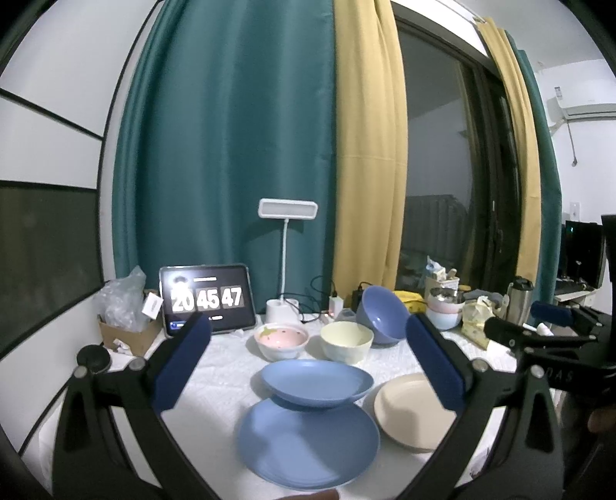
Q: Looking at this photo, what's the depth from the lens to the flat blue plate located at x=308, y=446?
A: 24.3 cm from the camera.
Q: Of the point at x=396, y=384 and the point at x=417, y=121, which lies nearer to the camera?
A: Going with the point at x=396, y=384.
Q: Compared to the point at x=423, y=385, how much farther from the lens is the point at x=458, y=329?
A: Just about 19.6 cm.
